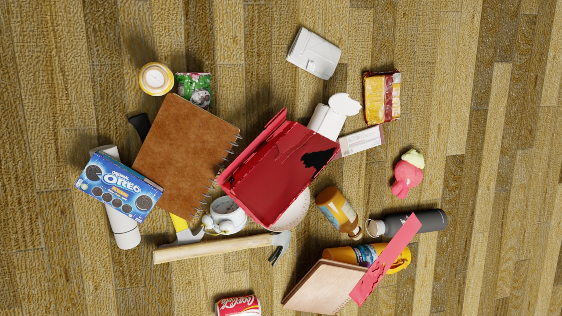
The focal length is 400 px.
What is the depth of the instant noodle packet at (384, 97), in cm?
98.4
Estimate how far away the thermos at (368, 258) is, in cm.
106.1
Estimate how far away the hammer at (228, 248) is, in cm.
93.9
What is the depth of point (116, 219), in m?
0.82
